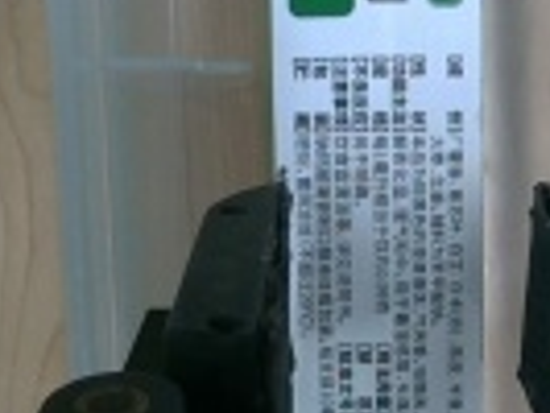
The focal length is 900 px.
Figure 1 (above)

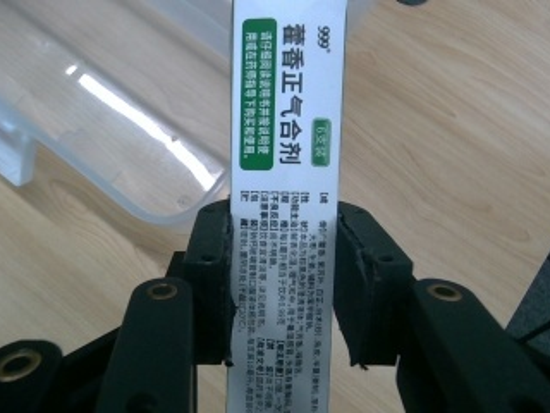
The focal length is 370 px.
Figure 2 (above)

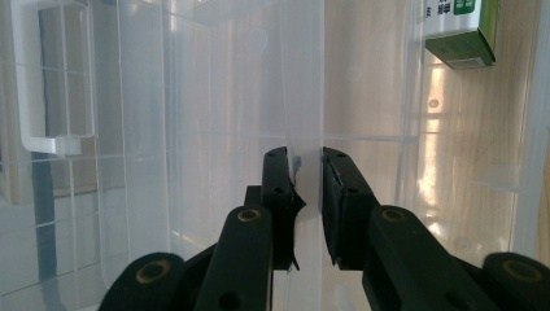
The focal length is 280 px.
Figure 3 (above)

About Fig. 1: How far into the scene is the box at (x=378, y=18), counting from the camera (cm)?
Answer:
about 11.4 cm
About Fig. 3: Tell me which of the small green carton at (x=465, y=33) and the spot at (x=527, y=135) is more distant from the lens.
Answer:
the spot at (x=527, y=135)
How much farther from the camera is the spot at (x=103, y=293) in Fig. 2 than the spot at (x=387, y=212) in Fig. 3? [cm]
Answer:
22.9 cm
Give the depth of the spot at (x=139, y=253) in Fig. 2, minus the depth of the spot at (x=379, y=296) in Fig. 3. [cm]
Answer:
24.4 cm
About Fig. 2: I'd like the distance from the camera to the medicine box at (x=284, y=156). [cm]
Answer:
about 9.5 cm
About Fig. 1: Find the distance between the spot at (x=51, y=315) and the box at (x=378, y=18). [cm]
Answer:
about 12.8 cm
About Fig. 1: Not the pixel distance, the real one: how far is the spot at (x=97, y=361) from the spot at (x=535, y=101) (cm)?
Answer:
about 12.0 cm
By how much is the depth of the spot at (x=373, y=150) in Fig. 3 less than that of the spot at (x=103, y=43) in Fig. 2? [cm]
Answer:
9.0 cm
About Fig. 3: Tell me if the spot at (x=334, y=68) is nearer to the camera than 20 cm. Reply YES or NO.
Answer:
NO
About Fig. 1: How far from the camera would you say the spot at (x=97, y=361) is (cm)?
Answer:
about 21.3 cm
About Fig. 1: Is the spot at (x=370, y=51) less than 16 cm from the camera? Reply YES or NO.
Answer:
YES
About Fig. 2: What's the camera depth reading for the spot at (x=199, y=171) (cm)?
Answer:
about 33.3 cm
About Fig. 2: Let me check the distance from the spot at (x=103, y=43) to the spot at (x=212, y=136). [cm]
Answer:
about 14.3 cm
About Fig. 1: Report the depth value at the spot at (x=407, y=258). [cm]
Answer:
about 9.6 cm
